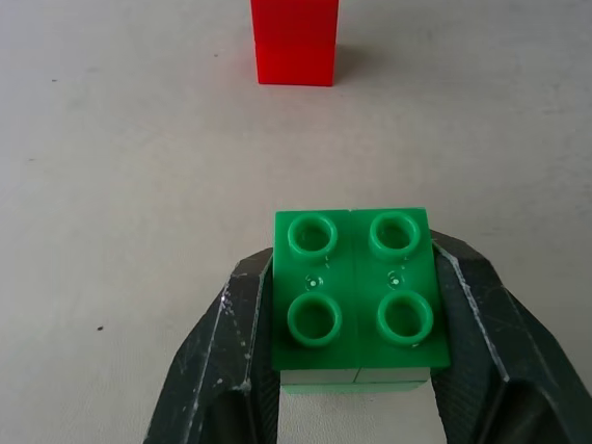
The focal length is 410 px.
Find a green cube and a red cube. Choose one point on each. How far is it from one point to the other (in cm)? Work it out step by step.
Green cube: at (358, 320), depth ≈ 7.9 cm
Red cube: at (294, 14), depth ≈ 14.0 cm
Gap in the image plane ≈ 9.4 cm
Depth gap = 14.0 − 7.9 = 6.1 cm
Straight-line distance = √(gap in the image plane² + depth gap²) = √(9.4² + 6.1²) = 11.2 cm
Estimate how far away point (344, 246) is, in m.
0.085
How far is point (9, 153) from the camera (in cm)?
14.4
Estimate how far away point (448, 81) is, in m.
0.166
